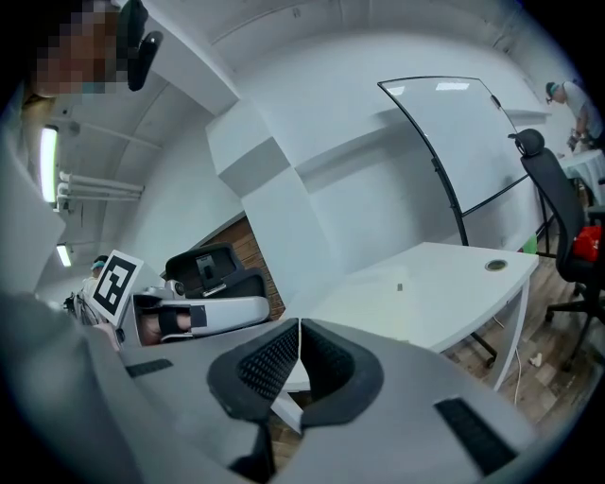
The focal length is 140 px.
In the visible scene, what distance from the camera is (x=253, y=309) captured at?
4.97 inches

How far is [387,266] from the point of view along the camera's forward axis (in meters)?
0.617

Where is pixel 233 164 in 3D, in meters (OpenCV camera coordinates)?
(-0.399, -0.467, 0.706)

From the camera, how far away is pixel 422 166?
29.02 inches

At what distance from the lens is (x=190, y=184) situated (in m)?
1.051

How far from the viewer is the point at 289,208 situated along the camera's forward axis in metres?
0.807

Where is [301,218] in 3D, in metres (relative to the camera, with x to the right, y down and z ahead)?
(-0.009, -0.150, 0.797)

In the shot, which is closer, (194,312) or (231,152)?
(194,312)

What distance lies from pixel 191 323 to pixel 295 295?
0.746m

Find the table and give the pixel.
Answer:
(444,283)

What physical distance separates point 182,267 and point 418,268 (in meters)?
0.854

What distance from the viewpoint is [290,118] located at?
2.561ft

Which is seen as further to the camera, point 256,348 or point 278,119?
point 278,119

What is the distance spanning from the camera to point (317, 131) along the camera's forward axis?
0.754 m

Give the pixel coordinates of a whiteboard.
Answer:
(455, 142)

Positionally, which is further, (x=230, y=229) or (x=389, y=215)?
(x=230, y=229)

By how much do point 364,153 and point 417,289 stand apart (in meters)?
0.908

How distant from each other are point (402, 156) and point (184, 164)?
187.9cm

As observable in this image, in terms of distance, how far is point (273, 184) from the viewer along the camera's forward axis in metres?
0.817
